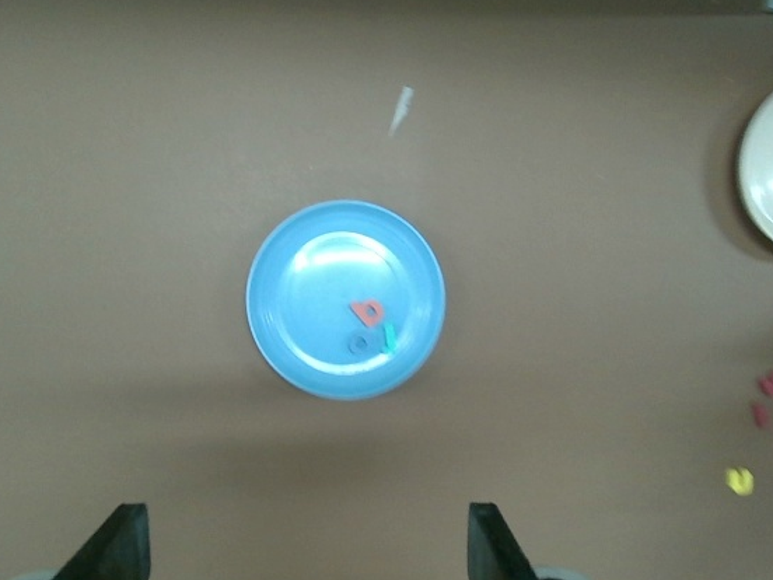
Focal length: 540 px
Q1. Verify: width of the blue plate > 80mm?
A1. Yes.

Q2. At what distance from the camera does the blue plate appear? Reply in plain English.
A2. About 560mm.

